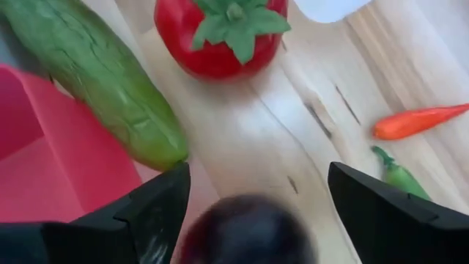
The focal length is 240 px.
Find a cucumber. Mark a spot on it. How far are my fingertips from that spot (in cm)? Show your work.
Where the fingertips would meet: pixel (260, 173), depth ≈ 10.9 cm
Cucumber: pixel (83, 54), depth ≈ 12.3 cm
Ahead = object depth - fingertip depth = 12.3 - 10.9 = 1.4 cm
Right of the fingertips ≈ -9.1 cm
Down from the fingertips ≈ -6.0 cm
Total distance = sqrt(ahead^2 + right^2 + down^2) = sqrt(1.4^2 + (-9.1)^2 + (-6.0)^2) = 11.0 cm
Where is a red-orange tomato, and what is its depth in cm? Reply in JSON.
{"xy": [210, 63], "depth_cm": 11.0}
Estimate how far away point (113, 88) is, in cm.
12.3
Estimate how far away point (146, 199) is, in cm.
7.0
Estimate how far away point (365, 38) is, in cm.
15.6
